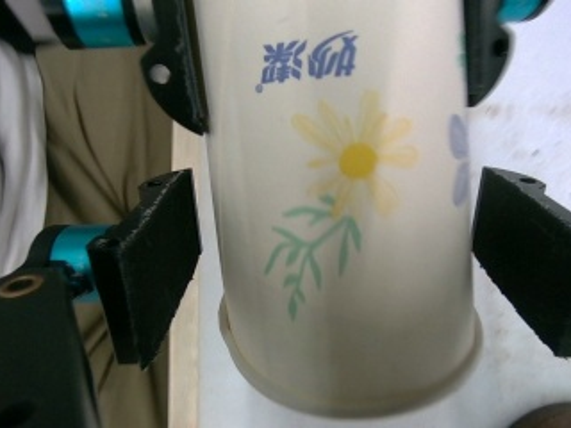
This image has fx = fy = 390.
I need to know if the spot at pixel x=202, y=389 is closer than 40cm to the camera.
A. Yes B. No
A.
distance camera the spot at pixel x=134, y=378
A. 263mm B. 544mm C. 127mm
A.
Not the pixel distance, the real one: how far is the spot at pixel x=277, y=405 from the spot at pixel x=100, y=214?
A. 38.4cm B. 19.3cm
B.
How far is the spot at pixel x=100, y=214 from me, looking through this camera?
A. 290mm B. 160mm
A.
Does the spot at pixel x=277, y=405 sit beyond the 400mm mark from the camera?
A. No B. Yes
A.
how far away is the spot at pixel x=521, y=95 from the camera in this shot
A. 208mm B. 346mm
A.
